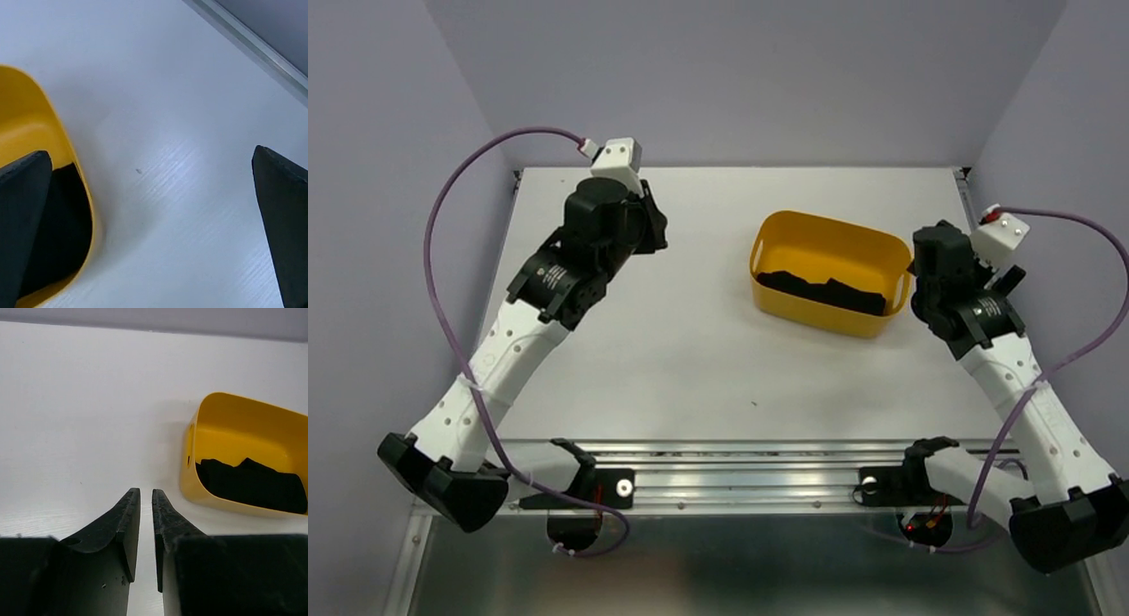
Estimate how far the cloth at (59, 227) sits to the left or right of the gripper tips.
=> Should be 0.10 m left.
Estimate how far the metal rail at (277, 67) sits to the left or right of the gripper tips.
=> Should be 0.15 m right.
What's the depth to the metal rail at (277, 67)?
=> The metal rail at (277, 67) sits about 0.45 m away.
Distance the end effector must still advance to come level with the cloth at (59, 227)?
=> Looks like 0.06 m.
